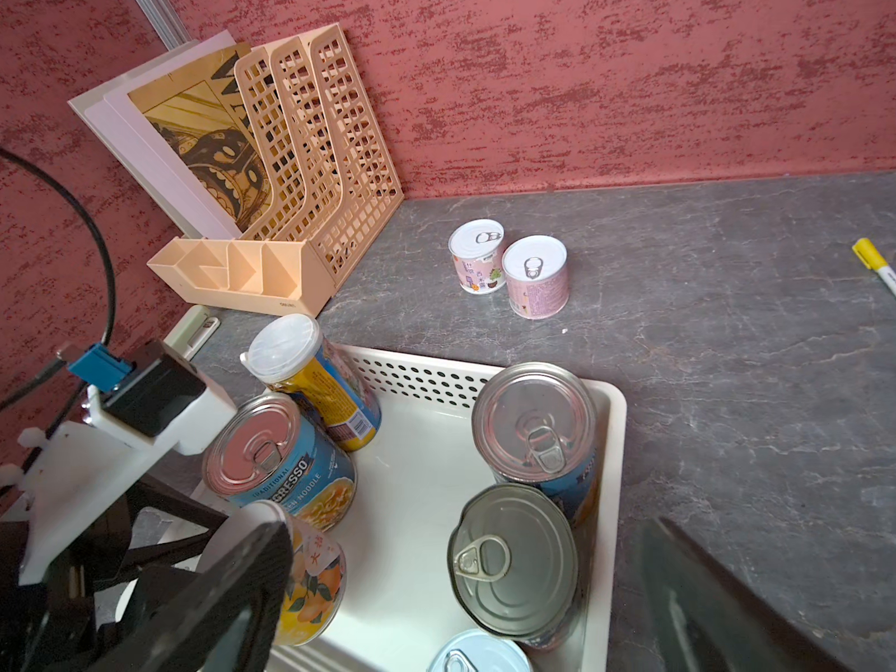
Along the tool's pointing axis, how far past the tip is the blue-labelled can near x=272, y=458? Roughly 6.4in ahead of the tips.
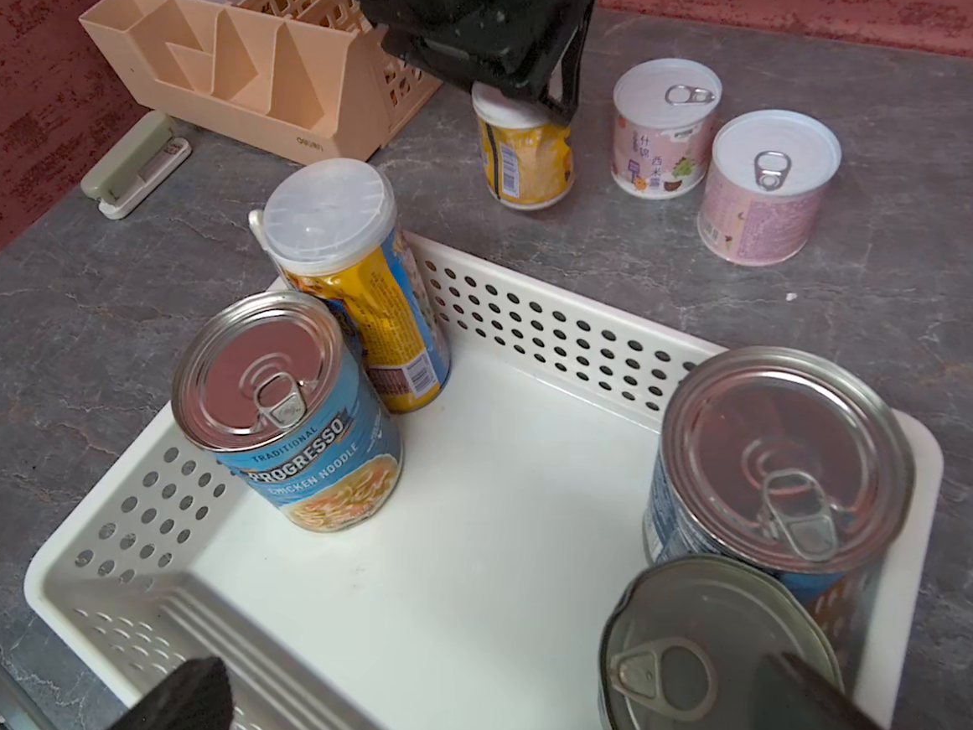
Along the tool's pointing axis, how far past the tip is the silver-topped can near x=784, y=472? Roughly 4.4in ahead of the tips.
